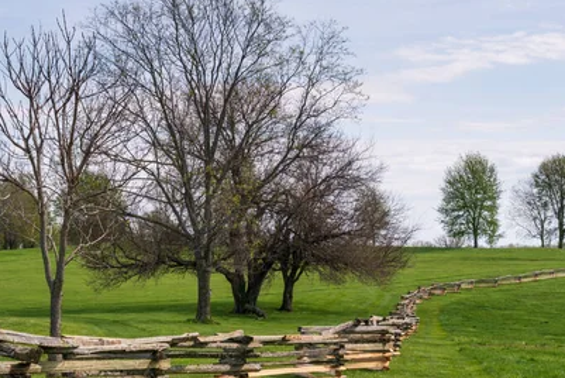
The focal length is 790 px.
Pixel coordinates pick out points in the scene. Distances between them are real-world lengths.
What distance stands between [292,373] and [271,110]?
2117cm

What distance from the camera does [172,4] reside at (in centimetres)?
3456

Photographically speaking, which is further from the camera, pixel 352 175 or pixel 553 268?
pixel 553 268

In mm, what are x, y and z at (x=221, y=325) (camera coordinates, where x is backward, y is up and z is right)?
(-32936, -5710, -2543)

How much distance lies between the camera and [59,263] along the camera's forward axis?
20439mm

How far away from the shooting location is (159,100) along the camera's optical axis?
33.9 m

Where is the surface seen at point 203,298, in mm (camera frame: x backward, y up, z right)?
(-34645, -4813, -3473)

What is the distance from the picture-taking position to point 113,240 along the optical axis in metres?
31.8

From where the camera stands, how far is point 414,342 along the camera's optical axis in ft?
85.9

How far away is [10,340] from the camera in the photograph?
813cm

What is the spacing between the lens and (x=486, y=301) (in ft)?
148

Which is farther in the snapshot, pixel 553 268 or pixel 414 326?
pixel 553 268

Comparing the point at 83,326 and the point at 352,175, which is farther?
the point at 352,175

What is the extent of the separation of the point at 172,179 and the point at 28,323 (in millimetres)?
9769

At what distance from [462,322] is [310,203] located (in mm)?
9211

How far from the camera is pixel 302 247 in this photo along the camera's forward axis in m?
37.9

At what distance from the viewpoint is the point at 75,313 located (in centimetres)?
3749

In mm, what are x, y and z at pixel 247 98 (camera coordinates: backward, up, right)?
(-35914, 4108, -1585)

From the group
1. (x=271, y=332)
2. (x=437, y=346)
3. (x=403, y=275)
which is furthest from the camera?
(x=403, y=275)

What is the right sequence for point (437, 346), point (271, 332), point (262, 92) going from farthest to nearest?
point (262, 92) → point (271, 332) → point (437, 346)

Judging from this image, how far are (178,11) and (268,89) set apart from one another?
5.14m

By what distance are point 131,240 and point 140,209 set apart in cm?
150

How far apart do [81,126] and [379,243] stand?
2157 centimetres
